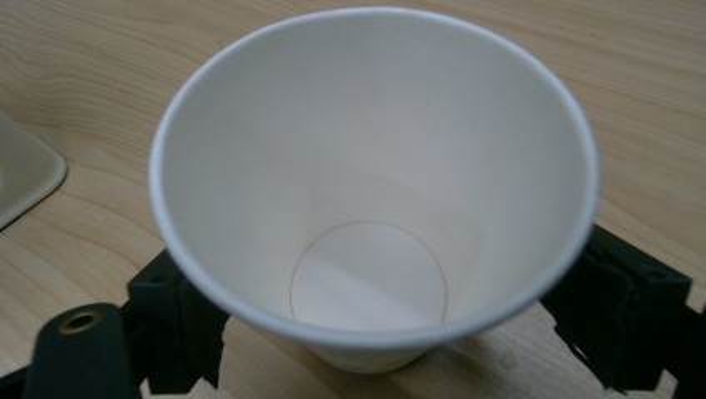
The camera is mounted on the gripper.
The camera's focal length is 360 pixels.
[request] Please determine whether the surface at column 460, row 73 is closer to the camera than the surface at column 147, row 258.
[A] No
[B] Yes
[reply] B
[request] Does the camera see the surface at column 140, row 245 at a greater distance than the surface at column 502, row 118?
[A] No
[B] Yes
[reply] B
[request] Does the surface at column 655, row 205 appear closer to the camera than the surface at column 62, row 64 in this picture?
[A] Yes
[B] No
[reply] A
